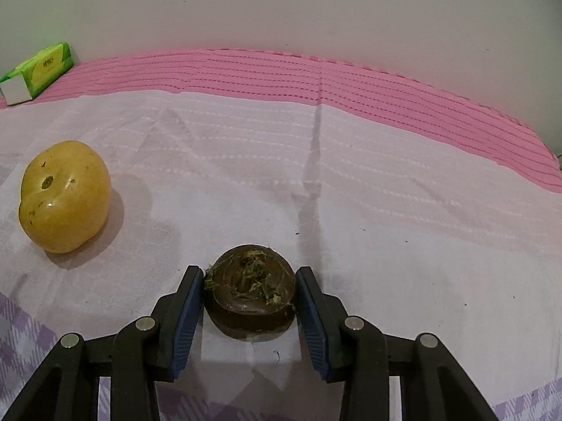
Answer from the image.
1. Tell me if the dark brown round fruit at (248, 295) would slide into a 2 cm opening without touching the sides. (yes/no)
no
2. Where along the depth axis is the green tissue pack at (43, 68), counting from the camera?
30.5 cm
